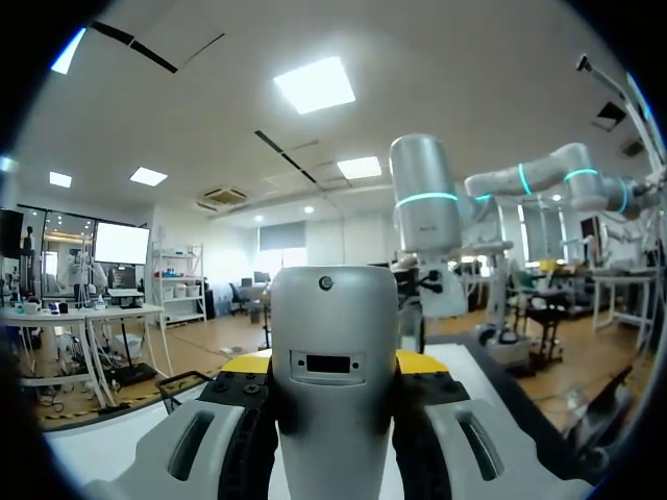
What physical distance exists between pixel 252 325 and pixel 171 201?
3.184 metres

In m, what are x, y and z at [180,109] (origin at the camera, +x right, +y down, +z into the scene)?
(-1.597, -1.497, 1.415)

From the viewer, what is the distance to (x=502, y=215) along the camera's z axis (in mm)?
4264

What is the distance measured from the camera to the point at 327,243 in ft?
17.688

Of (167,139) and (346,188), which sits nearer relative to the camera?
(167,139)

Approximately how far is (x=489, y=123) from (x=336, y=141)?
6.514 feet

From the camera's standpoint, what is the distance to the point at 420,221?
289 mm

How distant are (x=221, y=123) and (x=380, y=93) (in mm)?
1705

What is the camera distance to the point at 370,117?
2057 millimetres

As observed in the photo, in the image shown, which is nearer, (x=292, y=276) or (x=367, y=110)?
(x=292, y=276)

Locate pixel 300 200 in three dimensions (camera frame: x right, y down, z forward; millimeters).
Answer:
(-769, -1158, 4332)

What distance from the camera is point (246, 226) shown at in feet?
18.882

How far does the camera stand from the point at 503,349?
4.582 feet

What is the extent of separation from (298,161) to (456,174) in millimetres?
2731

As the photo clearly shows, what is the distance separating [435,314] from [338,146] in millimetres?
2855

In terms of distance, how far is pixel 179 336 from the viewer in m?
2.819

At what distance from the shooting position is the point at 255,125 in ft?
6.631

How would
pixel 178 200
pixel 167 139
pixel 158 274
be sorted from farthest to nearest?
1. pixel 178 200
2. pixel 158 274
3. pixel 167 139

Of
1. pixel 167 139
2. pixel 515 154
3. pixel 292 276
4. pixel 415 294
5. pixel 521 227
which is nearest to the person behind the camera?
pixel 292 276

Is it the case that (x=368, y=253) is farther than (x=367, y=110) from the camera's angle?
Yes

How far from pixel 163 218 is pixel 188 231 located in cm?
74.3

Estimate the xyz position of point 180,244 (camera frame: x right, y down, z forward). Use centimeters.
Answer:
(-357.3, -30.3, 407.5)

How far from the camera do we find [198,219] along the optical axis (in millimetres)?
4548
